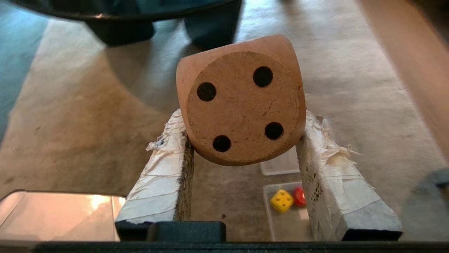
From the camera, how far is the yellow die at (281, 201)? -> The depth is 679 mm.
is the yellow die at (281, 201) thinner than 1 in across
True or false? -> False
